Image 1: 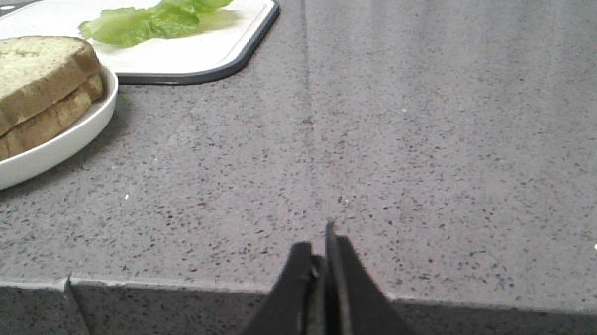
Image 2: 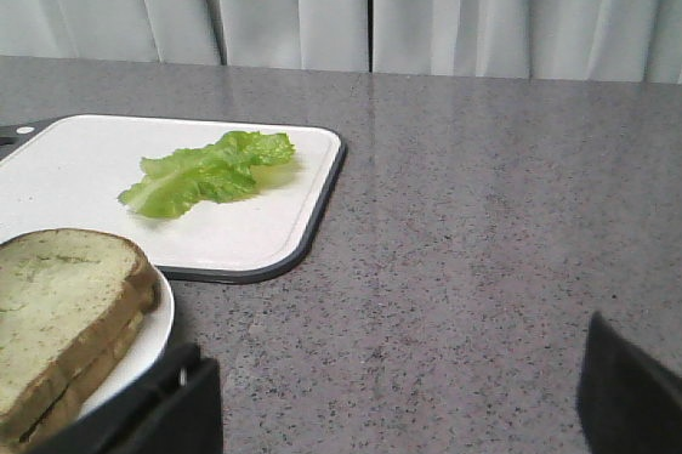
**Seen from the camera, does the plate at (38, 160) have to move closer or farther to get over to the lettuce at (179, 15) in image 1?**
Farther

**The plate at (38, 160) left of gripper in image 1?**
Yes

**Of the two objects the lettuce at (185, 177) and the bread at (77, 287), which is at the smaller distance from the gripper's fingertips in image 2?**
The bread

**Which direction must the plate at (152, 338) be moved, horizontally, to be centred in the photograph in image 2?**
Right

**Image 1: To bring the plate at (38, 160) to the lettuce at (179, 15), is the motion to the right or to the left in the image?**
Right

